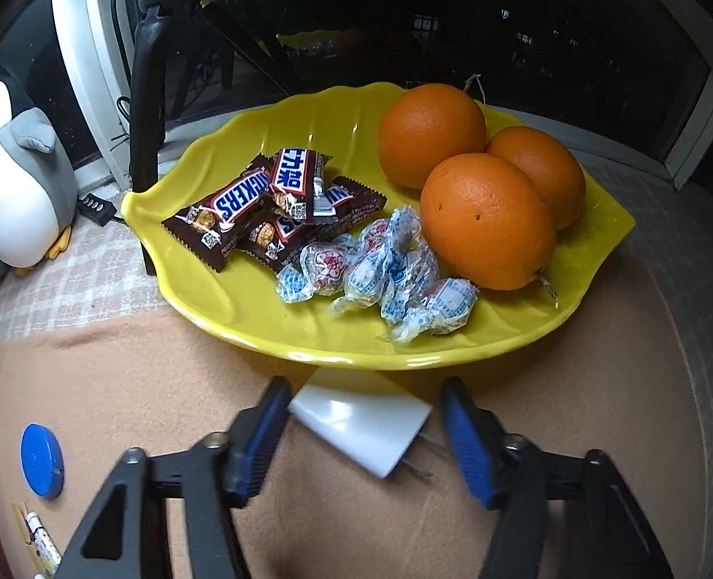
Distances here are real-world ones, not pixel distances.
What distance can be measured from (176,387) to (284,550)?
0.095m

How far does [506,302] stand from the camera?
0.448 feet

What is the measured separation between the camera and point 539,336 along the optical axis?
0.320 ft

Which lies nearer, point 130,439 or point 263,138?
point 130,439

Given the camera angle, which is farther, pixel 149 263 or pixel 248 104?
pixel 248 104

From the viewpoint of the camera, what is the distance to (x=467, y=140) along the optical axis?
0.493ft

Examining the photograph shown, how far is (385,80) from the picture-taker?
246 mm

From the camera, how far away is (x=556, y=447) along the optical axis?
4.51 inches

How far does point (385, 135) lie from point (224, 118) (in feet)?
0.577

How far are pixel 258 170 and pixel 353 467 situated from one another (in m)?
0.171

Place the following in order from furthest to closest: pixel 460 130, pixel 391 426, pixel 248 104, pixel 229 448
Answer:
pixel 248 104 → pixel 460 130 → pixel 391 426 → pixel 229 448

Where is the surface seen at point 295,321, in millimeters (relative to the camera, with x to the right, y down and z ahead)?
(-28, 14, 135)

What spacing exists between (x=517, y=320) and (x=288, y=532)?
0.141 m

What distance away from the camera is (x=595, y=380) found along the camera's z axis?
0.133m

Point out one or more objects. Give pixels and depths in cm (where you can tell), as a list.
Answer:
- small tube [43,545]
- black stand [145,113]: 11.0 cm
- white plug adapter [364,421]: 10.2 cm
- blue round lid [41,460]
- plush penguin [18,195]
- yellow dish [247,302]: 13.1 cm

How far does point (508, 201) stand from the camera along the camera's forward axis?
0.114 m

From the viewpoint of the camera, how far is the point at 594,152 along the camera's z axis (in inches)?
11.62

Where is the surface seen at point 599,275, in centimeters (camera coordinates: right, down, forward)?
(18.7, -1.4, 17.5)
